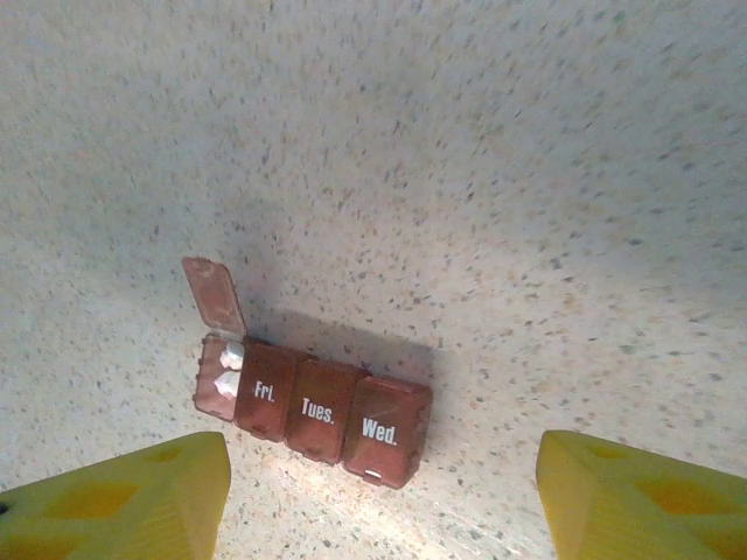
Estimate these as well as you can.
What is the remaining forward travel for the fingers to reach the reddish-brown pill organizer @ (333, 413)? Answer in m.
About 0.077 m.
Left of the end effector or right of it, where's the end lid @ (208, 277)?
Hmm, left.
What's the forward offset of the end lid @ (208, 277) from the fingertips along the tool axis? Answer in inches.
Something like 4.3 in.
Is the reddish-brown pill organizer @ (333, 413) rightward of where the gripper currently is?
No.
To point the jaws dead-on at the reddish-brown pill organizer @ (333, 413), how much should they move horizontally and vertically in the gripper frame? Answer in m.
Shift 0.019 m to the left and 0.058 m down.
